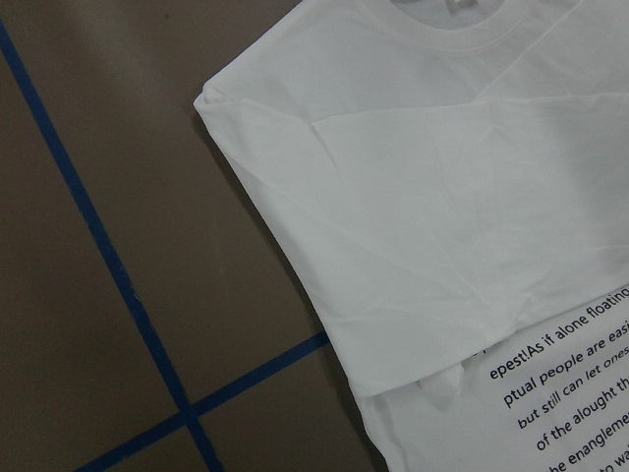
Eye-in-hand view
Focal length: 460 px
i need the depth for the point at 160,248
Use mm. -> 340mm
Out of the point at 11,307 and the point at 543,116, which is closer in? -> The point at 11,307
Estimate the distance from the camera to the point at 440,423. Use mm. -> 338mm
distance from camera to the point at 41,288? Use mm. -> 326mm
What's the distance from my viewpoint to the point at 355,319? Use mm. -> 343mm
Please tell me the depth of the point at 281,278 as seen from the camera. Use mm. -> 348mm
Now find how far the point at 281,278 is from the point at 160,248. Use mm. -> 93mm
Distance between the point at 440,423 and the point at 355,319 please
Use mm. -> 99mm
